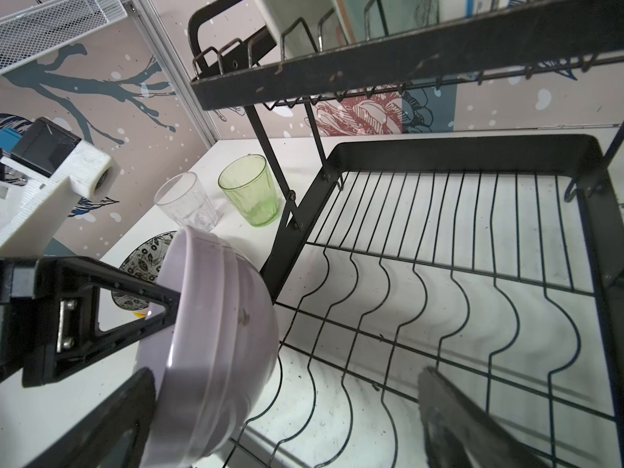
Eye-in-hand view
How much approach distance remains between the fingertips and the green tumbler seen at (256, 207)? Round it.
Answer: 32 centimetres.
What is the forward (approach-axis) distance from the jaw tips to the patterned bowl seen at (142, 264)? Round it.
Answer: 26 centimetres.
Give the lateral move that would center the gripper on the green tumbler seen at (256, 207). Round it.
Answer: Left 4 centimetres.
Should the TCP slide left or right to align with the patterned bowl seen at (142, 264)?
Answer: Left.
